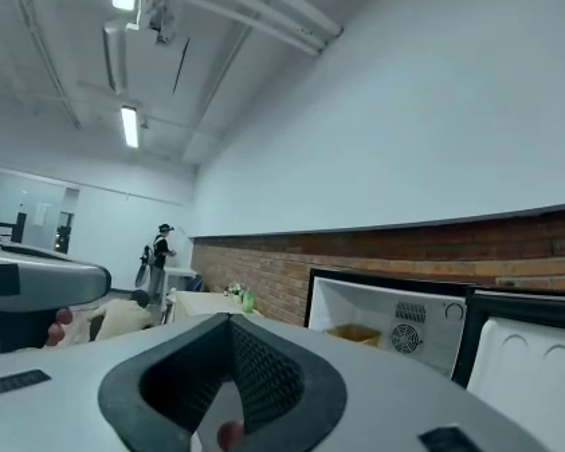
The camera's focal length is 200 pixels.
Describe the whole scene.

The gripper's grey body and a dark, textured opening fill the foreground of an indoor space with white walls and a band of brick. On the right is a white, fridge-like compartment with a yellowish container inside. In the background a person in a dark cap stands near a table, under ceiling lights and exposed pipes.

If I'm looking through this camera, how far away is the container at pixel 354,333 in cm?

approximately 64 centimeters

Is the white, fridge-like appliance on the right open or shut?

Open

distance camera the point at 118,43
[cm]

approximately 98 centimeters

From the camera, how far is the point at 191,289 in cm?

approximately 278 centimeters

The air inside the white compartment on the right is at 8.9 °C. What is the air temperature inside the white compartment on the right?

8.9 °C

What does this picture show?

It shows a wrist or gripper camera's view of a large room with white walls, a strip of brick, an open fridge-like appliance and a person standing in the background.

Of the point at 314,36 and the point at 118,95, is the latter farther from the camera? Reply YES or NO.

YES

